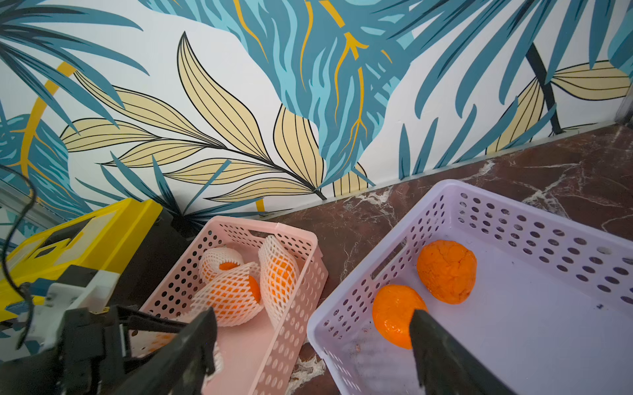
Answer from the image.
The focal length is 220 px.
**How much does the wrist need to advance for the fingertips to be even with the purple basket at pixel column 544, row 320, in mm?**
Around 92 millimetres to go.

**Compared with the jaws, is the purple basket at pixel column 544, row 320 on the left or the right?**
Easy: right.

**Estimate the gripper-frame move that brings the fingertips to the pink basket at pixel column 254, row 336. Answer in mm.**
Using the gripper's own axes, the move from the fingertips to the pink basket at pixel column 254, row 336 is 87 millimetres to the left, 239 millimetres down and 146 millimetres forward.

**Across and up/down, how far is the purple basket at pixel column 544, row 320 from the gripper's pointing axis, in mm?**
Move the gripper 243 millimetres to the right and 125 millimetres down.

